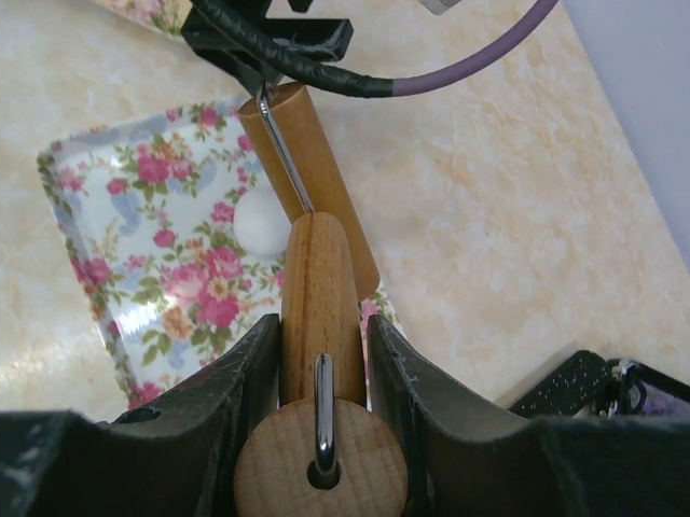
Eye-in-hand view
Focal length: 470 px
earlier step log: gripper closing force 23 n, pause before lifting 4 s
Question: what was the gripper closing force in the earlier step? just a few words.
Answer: it was 23 n

Question: Which is closer to the camera if you compare the wooden roller located at x=321, y=183 and the dough ball located at x=260, y=223?
Answer: The wooden roller

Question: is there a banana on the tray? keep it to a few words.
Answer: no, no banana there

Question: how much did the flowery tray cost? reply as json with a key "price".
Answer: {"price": "can't tell from the photo"}

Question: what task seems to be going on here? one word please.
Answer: rolling

